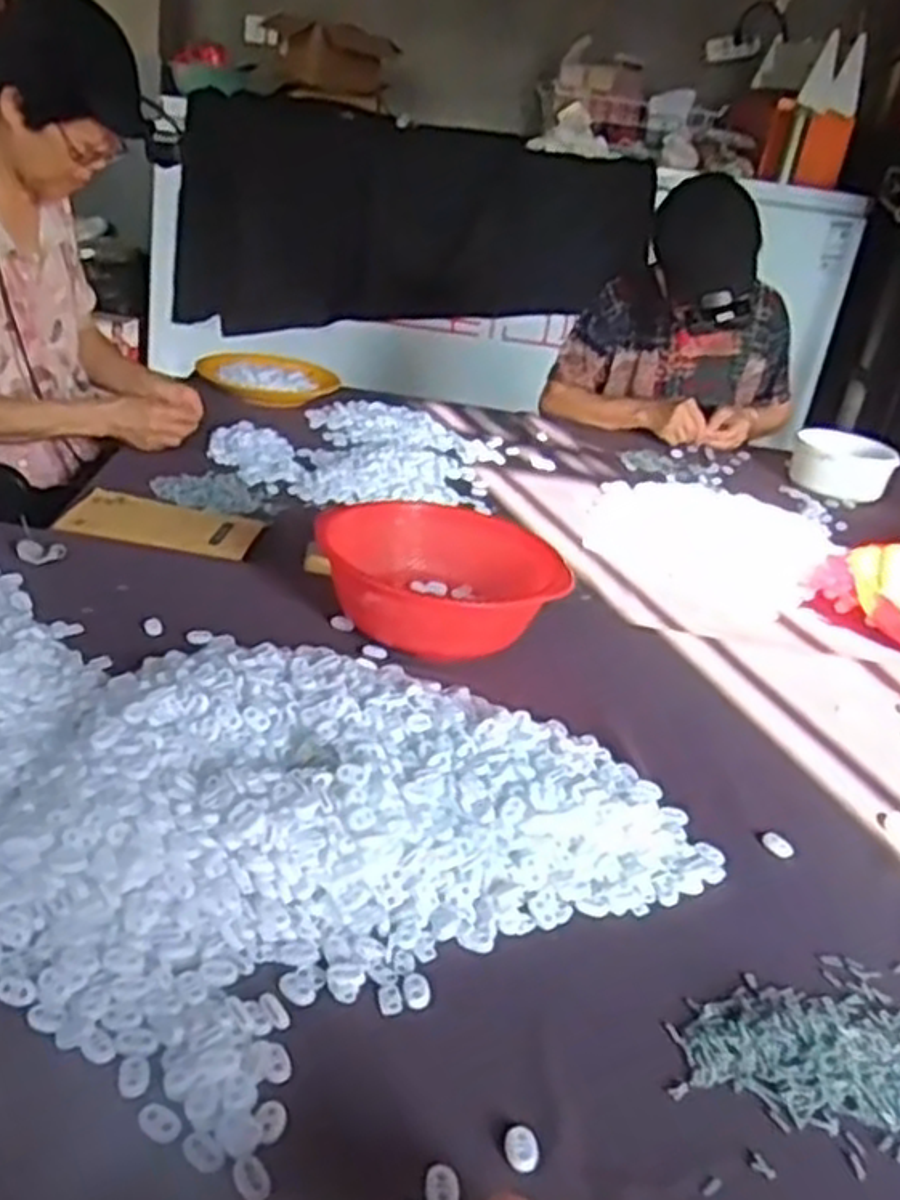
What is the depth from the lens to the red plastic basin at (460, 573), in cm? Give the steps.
Opposite edges: (330, 578), (575, 579)
Real size across the line of sight ≈ 24.3 cm
Apparent size = sqrt((575 - 330)^2 + (579 - 578)^2) = 245 px
Focal length ≈ 1050 px
Distance = focal length * real size / apparent size = 1050 * 24.3 / 245 = 104.1 cm
